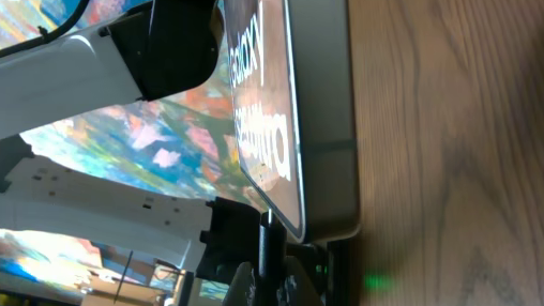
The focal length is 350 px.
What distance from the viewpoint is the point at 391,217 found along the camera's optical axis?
13.98 inches

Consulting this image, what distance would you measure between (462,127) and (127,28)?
27.2cm

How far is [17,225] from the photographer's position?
0.998ft

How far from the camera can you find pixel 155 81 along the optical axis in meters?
0.23

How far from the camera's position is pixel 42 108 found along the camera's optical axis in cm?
25.1

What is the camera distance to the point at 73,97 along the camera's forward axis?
0.24 m

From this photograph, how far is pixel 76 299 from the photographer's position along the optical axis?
11.554 feet

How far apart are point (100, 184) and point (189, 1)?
207 mm

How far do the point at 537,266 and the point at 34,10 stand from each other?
1.04 meters

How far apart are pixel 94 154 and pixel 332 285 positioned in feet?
4.14

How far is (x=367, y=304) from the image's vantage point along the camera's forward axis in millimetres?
349

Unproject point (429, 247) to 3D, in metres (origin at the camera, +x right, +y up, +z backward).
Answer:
(0.132, -0.079, -0.293)

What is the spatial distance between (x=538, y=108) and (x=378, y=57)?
280 mm

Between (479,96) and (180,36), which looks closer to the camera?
(180,36)

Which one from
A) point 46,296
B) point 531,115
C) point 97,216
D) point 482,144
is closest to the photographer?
point 531,115

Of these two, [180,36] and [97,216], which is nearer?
[180,36]

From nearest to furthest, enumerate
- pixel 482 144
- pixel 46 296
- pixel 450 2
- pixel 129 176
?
pixel 482 144 < pixel 450 2 < pixel 129 176 < pixel 46 296

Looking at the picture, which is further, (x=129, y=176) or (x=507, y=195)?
(x=129, y=176)

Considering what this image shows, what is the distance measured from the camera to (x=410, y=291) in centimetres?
29.7

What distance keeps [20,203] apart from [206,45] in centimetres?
22.5

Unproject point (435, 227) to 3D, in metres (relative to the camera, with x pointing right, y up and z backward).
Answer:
(0.136, -0.062, -0.293)

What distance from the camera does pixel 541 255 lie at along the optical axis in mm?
207

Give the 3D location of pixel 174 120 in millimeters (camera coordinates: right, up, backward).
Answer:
(-330, 110, -1159)
